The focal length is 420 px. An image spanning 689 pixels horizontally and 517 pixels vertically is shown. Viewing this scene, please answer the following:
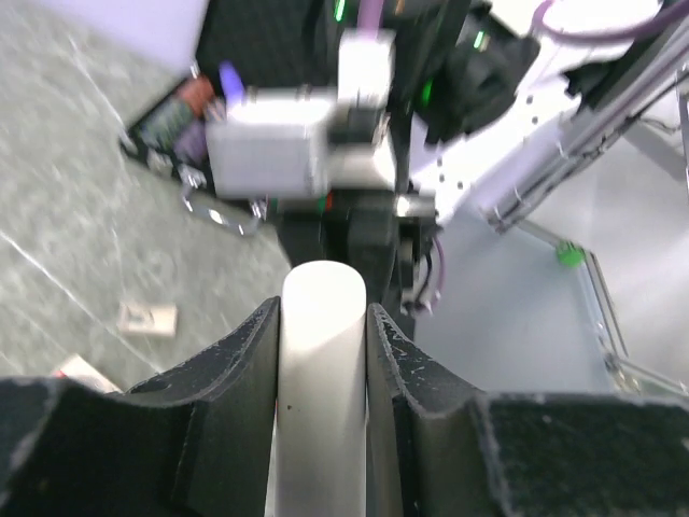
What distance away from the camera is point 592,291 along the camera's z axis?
33.34 inches

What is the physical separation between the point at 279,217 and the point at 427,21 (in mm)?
106

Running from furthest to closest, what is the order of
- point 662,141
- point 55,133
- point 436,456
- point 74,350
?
point 662,141, point 55,133, point 74,350, point 436,456

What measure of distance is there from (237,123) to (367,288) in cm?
10.3

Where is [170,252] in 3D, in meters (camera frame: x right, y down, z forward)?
(-0.201, -0.010, 0.491)

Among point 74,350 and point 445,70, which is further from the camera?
point 74,350

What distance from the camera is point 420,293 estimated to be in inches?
24.23

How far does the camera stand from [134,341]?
16.29 inches

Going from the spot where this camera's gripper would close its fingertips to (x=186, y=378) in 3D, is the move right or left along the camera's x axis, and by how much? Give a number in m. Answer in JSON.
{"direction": "left", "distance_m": 0.024}

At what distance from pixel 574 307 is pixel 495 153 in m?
0.47

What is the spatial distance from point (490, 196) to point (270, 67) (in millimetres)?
459

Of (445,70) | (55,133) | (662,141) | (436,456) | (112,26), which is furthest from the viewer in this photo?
(112,26)

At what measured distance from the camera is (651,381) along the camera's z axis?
720mm

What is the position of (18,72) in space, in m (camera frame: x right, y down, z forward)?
(-0.431, -0.250, 0.554)

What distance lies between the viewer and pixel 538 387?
61.6 centimetres

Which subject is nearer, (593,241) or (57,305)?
(57,305)

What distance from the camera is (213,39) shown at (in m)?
0.64

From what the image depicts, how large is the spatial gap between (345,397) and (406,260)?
117mm

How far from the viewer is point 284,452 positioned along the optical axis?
127mm

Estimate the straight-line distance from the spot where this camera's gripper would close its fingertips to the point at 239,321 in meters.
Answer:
0.35

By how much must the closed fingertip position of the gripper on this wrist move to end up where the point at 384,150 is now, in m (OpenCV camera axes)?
(0.024, -0.065, 0.029)

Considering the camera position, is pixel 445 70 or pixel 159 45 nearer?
pixel 445 70

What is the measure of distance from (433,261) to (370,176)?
520 millimetres

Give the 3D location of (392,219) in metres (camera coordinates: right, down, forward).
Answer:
(0.022, -0.019, 0.186)

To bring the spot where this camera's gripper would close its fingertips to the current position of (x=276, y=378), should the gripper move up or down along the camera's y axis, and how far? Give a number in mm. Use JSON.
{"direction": "down", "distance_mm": 19}

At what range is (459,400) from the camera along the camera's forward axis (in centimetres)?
6.9

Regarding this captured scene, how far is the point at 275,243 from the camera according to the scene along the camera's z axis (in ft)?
1.86
